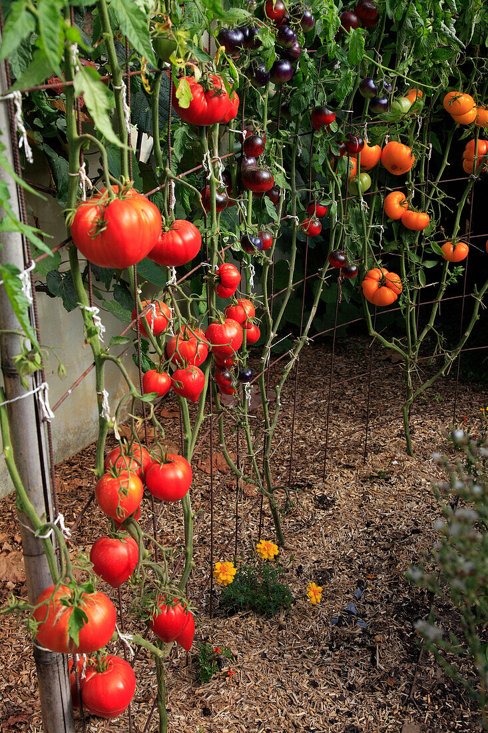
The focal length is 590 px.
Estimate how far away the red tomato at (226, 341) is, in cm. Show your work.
Opposite edges: (225, 318), (225, 358)
Actual size ≈ 9.9 cm
Size in pixels = 358 − 318 = 40 px
Depth = focal length × actual size / size in pixels = 590 × 9.9 / 40 = 146.0 cm
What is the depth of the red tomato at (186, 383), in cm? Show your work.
Opposite edges: (193, 365), (193, 402)
Actual size ≈ 8.0 cm
Size in pixels = 402 − 365 = 37 px
Depth = focal length × actual size / size in pixels = 590 × 8.0 / 37 = 127.6 cm
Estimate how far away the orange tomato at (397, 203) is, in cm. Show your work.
Opposite edges: (395, 191), (395, 219)
Actual size ≈ 11.7 cm
Size in pixels = 219 − 191 = 28 px
Depth = focal length × actual size / size in pixels = 590 × 11.7 / 28 = 246.5 cm
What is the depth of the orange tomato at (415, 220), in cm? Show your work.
Opposite edges: (401, 219), (430, 219)
Actual size ≈ 11.9 cm
Size in pixels = 430 − 401 = 29 px
Depth = focal length × actual size / size in pixels = 590 × 11.9 / 29 = 242.1 cm
